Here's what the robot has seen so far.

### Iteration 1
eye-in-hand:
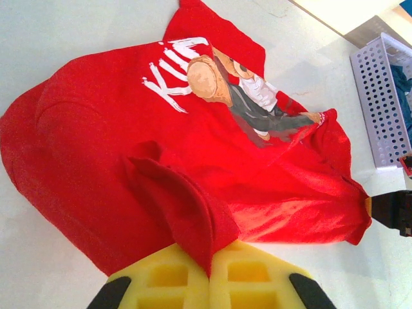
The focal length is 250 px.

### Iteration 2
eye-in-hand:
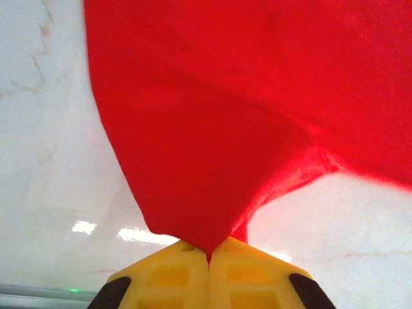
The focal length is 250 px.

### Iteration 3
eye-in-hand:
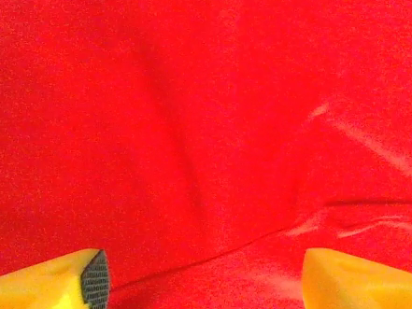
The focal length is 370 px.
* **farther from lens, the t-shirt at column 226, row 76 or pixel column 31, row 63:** the t-shirt at column 226, row 76
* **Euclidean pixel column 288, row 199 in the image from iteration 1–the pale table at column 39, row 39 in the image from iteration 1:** 0.37 m
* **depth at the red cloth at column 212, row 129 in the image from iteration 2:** 0.21 m
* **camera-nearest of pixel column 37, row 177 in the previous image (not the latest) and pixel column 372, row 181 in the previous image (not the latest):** pixel column 37, row 177 in the previous image (not the latest)
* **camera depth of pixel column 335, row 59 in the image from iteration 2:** 0.23 m
